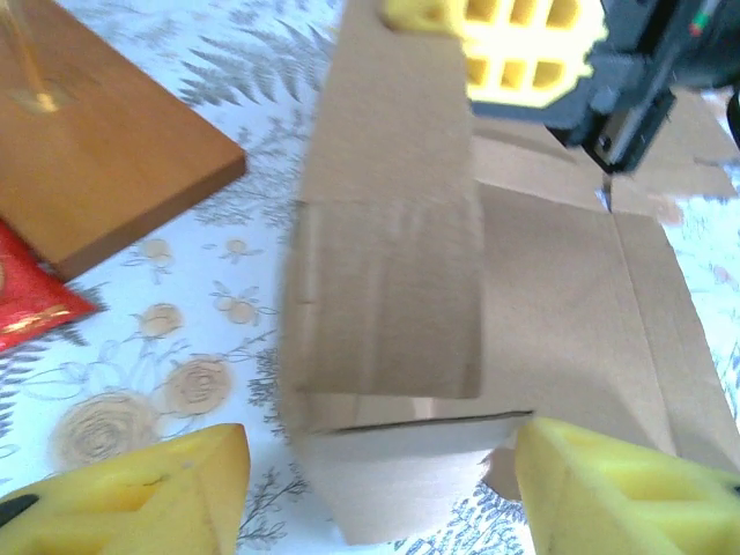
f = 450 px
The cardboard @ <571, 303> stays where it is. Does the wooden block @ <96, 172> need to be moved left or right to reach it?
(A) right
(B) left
(A) right
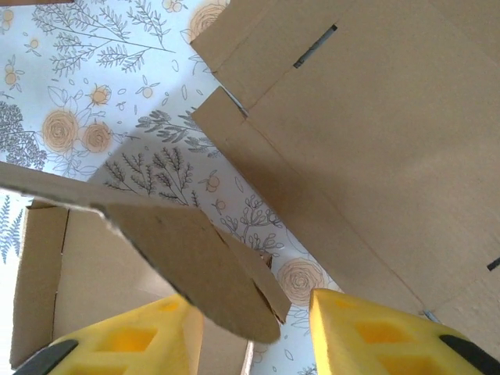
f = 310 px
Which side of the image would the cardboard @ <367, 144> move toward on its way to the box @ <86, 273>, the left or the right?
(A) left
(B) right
(A) left
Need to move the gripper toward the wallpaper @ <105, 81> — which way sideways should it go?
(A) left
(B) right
(A) left
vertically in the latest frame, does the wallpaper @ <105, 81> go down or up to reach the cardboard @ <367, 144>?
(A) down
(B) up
(A) down
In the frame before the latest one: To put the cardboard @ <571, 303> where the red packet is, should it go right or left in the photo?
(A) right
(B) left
(B) left
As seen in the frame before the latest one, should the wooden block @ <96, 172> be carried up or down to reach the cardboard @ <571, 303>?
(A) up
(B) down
(B) down
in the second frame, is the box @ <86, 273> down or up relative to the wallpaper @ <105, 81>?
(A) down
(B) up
(A) down
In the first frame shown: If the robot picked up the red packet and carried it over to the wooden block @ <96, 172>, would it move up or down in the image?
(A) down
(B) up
(B) up
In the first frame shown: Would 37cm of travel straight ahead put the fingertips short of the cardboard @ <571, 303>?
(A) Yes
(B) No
(B) No
